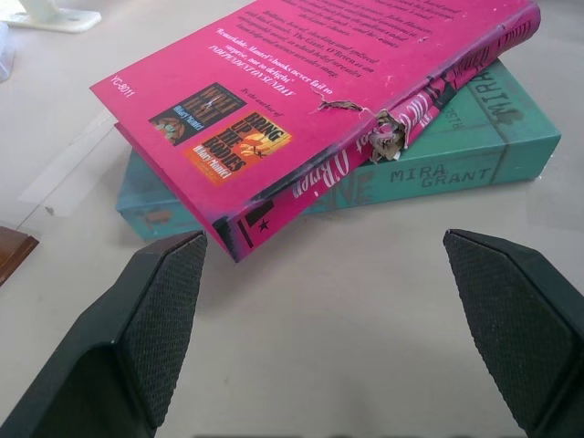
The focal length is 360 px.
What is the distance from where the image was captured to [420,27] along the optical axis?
19.8 centimetres

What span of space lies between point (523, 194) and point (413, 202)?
0.181 feet

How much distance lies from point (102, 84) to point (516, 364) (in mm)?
238

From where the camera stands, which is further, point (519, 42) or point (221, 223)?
point (519, 42)

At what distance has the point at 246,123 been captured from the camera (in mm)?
168

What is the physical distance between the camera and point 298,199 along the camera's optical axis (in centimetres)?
15.1

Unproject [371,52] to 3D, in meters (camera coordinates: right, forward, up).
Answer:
(0.043, 0.190, 0.089)

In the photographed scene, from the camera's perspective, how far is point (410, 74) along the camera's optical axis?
0.175 metres

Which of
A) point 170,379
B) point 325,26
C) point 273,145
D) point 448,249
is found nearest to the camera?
point 170,379

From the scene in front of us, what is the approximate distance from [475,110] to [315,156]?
0.331 feet

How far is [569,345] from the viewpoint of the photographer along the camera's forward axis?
58mm

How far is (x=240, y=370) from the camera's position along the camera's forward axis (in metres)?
0.149

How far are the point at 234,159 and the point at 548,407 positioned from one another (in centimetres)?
12.9

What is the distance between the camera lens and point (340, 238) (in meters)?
0.182

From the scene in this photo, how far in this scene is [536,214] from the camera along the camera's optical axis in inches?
6.87

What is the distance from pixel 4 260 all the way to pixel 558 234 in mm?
293

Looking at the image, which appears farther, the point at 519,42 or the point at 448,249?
the point at 519,42

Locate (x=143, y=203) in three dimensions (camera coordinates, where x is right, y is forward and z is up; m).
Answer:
(-0.076, 0.183, 0.009)

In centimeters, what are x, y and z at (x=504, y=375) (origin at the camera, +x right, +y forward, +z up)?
(4.4, 7.4, -3.3)

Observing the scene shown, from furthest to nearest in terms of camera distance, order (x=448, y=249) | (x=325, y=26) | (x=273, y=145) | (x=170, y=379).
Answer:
(x=325, y=26), (x=273, y=145), (x=448, y=249), (x=170, y=379)

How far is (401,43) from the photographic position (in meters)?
0.192

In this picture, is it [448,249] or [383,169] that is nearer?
[448,249]

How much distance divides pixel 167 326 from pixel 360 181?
129 mm
